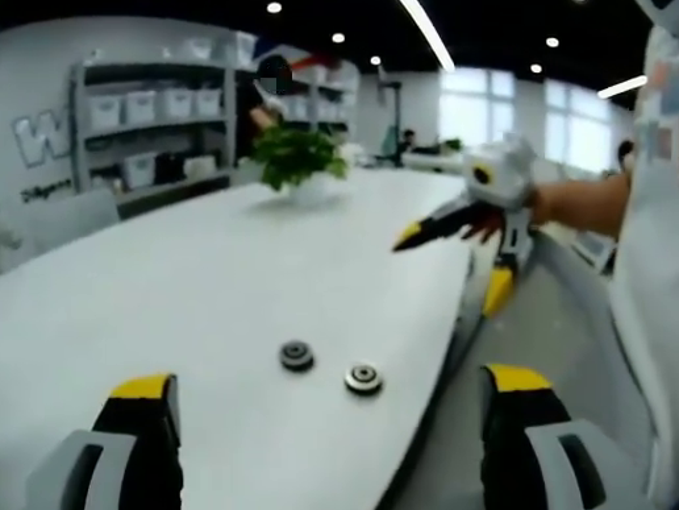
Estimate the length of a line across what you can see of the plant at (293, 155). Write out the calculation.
Physical span ≈ 28.6 cm
Opposite edges: (256, 162), (338, 147)
Apparent span = √((338 − 256)² + (162 − 147)²) = 83 px
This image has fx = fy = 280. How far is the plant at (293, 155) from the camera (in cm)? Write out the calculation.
Distance from the camera = focal length × physical span / apparent span = 280 × 28.6 / 83 = 96.5 cm
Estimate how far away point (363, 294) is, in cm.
47.1
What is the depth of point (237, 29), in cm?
250.0
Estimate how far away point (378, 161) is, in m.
1.99
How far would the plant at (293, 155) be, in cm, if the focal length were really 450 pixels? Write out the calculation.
Distance from the camera = focal length × physical span / apparent span = 450 × 28.6 / 83 = 155.1 cm
